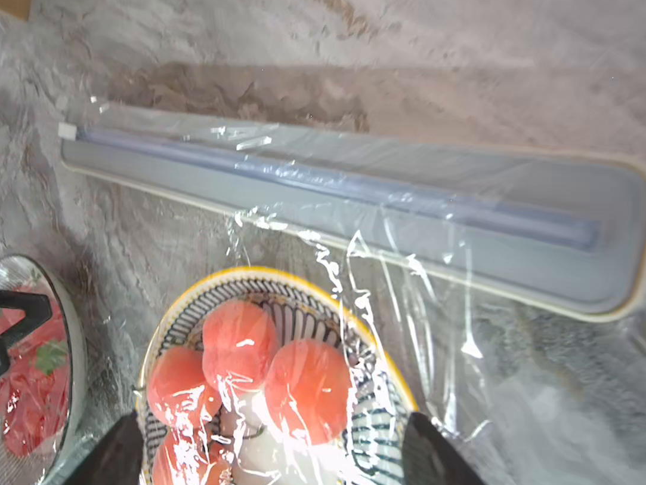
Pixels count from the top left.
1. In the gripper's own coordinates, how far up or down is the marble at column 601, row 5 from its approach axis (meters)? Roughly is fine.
Move 0.08 meters up.
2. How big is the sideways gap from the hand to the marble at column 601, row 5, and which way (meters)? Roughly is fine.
It comes to 0.16 meters right.
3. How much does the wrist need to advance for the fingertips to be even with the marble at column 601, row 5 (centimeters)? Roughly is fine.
Approximately 15 centimeters.
